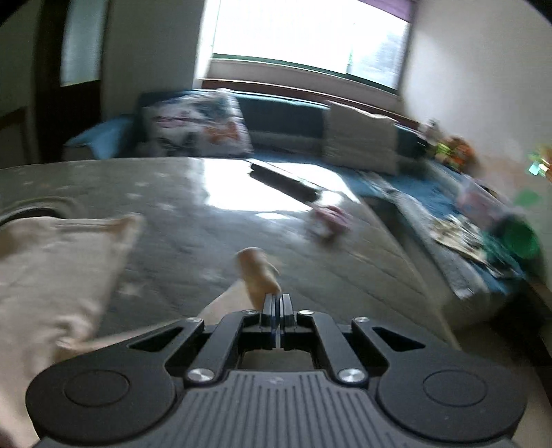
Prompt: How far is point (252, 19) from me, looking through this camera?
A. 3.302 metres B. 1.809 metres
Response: B.

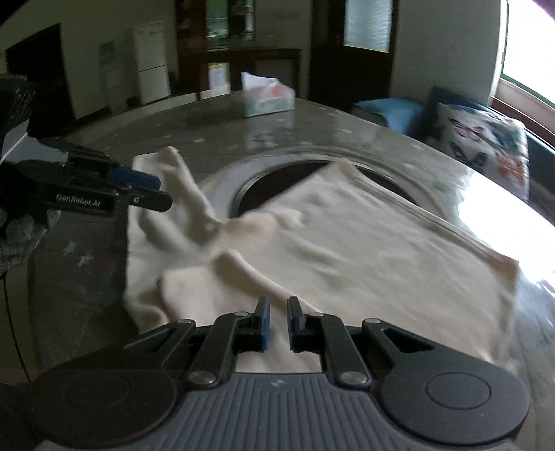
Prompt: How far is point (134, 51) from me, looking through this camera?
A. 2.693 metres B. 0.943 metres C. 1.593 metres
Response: A.

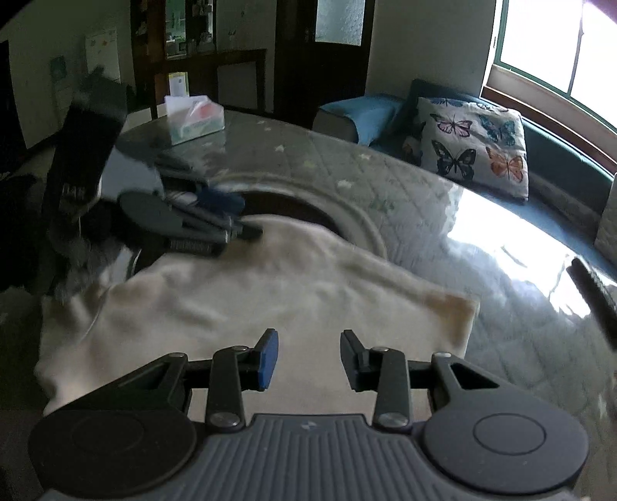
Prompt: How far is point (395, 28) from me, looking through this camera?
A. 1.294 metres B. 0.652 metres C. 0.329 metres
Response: A.

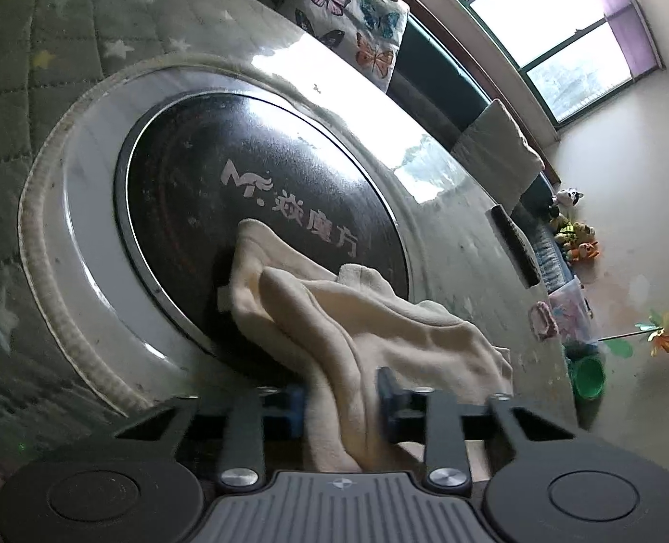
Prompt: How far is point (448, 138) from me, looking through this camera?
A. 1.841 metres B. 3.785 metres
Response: A.

